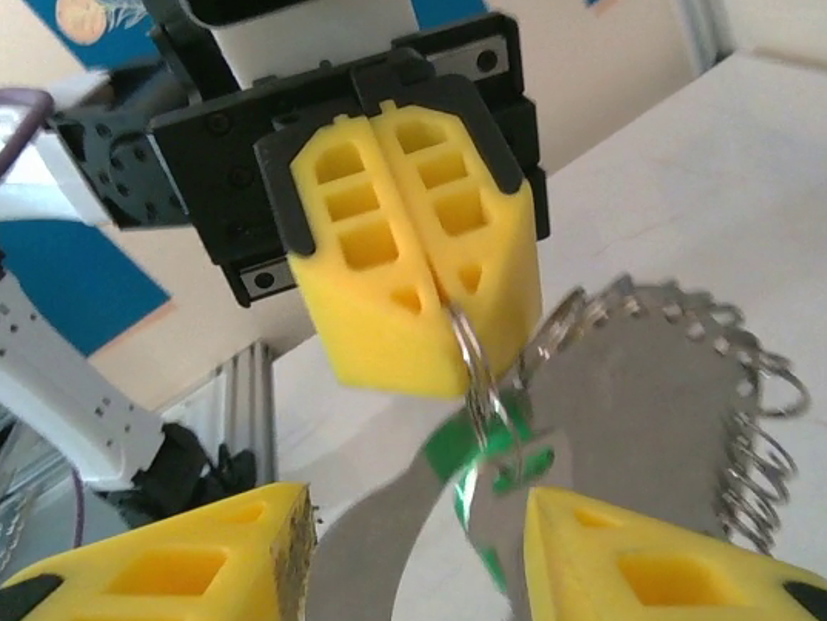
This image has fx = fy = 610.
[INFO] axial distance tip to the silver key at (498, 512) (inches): 0.5
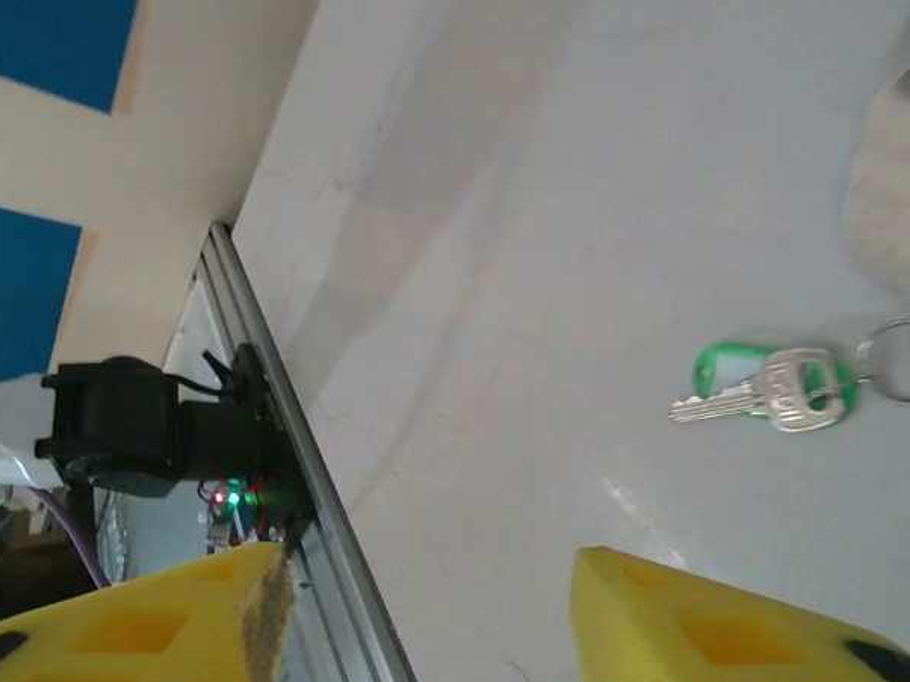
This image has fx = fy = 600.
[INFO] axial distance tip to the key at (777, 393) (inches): 3.6
